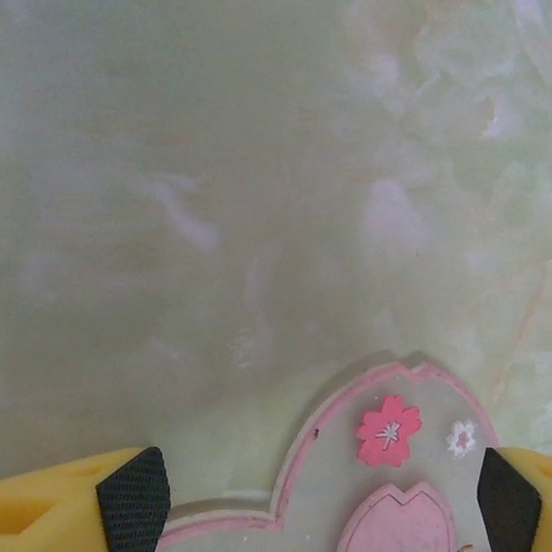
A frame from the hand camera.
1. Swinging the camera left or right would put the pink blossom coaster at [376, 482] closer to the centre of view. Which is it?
Right
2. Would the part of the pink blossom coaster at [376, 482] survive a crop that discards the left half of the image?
Yes
